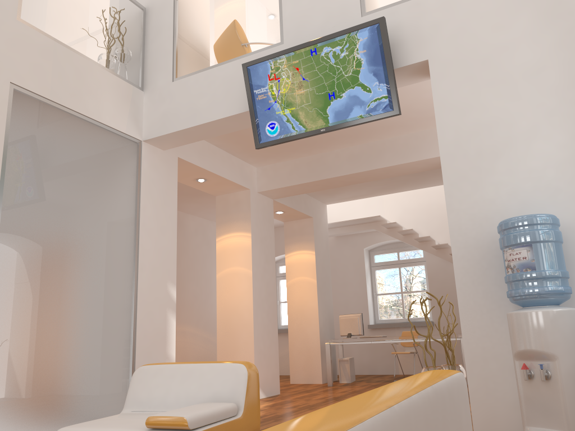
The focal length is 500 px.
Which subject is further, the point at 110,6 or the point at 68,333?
the point at 110,6

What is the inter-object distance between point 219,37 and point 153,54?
2.98 feet

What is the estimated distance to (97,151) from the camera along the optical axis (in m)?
4.96

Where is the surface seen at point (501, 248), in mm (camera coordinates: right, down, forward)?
(1415, 218, 3299)

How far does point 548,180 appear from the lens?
3.53 m

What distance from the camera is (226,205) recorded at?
763 centimetres

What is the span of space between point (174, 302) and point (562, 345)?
3950mm

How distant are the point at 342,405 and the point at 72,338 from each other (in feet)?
13.3

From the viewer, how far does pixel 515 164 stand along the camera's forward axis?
3650mm

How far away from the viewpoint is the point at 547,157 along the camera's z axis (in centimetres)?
356

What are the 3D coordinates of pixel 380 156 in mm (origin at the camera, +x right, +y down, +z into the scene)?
(1277, -802, 6804)

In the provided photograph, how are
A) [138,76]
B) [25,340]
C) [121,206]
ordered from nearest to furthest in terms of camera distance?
[25,340] < [121,206] < [138,76]

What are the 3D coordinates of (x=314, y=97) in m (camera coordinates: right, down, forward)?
(0.24, -1.05, 4.42)

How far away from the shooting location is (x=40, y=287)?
13.7 ft

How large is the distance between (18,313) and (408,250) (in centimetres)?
823

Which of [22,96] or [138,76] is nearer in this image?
[22,96]

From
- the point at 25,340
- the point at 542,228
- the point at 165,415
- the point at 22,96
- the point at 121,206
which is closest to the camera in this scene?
the point at 165,415

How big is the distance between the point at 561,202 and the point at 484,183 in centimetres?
53

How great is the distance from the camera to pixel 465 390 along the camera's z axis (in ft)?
5.87

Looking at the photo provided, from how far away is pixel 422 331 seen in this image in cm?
991

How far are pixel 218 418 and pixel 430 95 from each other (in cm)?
427

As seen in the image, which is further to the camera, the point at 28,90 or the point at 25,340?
the point at 28,90

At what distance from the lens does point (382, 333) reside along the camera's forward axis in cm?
1029
